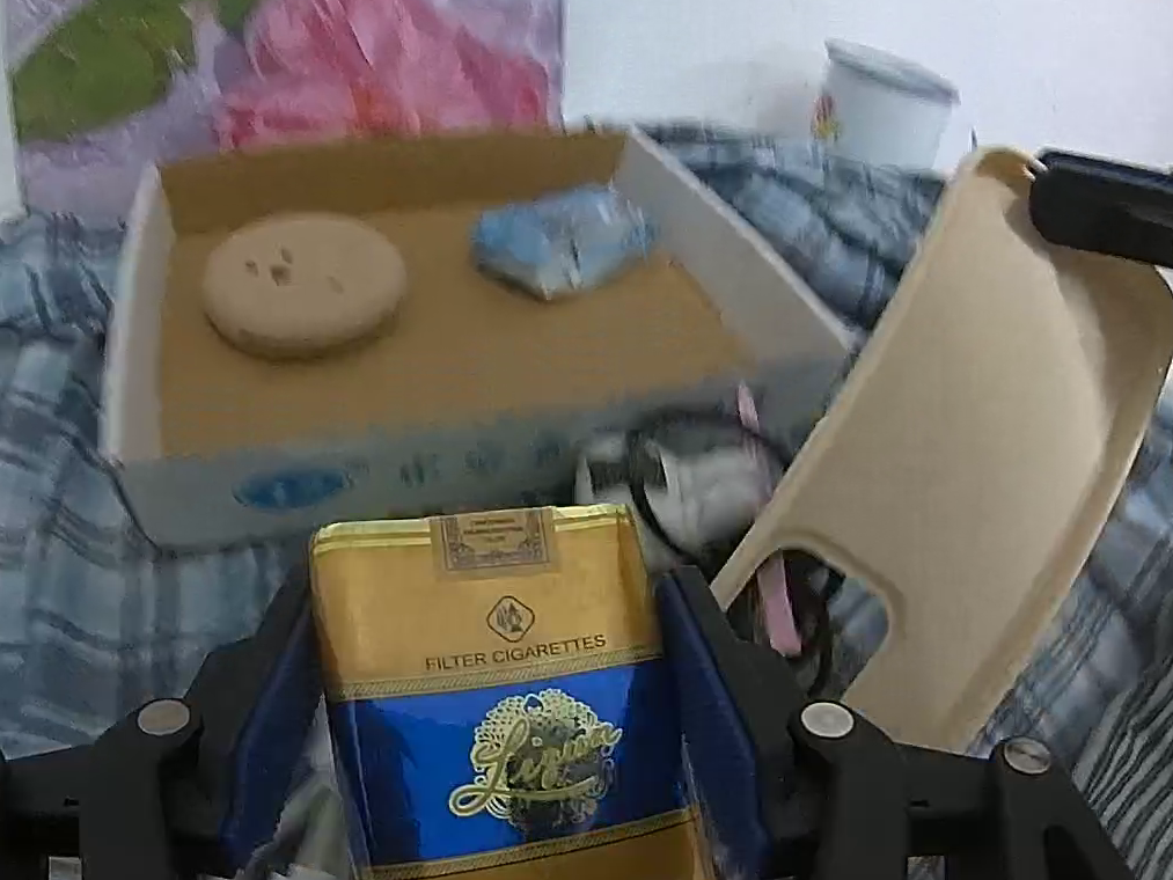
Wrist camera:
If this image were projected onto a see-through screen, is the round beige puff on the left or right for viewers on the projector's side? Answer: left
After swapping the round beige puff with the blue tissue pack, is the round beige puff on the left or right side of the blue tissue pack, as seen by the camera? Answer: right
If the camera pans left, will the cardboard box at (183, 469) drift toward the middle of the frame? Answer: yes
